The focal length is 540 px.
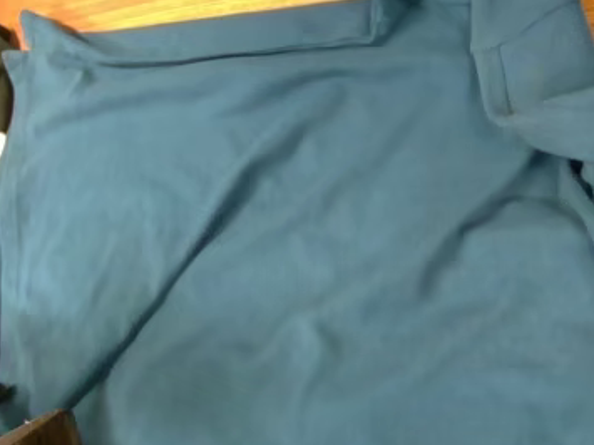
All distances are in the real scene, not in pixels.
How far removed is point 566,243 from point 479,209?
0.062 meters

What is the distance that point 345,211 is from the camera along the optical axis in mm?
418

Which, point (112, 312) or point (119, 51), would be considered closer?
point (112, 312)

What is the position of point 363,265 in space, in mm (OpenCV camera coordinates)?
(51, 32, 403)

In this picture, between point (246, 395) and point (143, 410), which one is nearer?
point (246, 395)

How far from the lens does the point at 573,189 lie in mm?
334

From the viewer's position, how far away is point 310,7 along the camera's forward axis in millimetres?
470

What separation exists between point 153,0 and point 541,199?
43.0 centimetres

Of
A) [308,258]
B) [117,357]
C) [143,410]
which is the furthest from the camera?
[117,357]

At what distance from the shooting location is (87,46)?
23.53 inches

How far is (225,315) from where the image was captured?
455mm

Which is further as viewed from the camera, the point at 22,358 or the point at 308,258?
the point at 22,358

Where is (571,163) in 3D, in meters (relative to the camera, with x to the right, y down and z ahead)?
(0.181, -0.039, 0.341)

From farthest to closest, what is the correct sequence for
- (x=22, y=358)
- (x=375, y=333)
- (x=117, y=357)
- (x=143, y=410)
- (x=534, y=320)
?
1. (x=22, y=358)
2. (x=117, y=357)
3. (x=143, y=410)
4. (x=375, y=333)
5. (x=534, y=320)

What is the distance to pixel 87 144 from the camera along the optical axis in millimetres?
576

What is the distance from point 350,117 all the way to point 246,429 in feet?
0.848

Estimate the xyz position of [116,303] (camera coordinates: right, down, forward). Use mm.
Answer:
(-165, 75, 517)

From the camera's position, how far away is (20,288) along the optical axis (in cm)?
58.4

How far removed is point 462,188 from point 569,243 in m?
0.081

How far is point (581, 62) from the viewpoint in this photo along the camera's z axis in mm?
352

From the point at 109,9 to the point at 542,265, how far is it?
50.7 cm

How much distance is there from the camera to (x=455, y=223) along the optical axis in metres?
0.374

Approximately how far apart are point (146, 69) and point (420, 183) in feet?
1.026
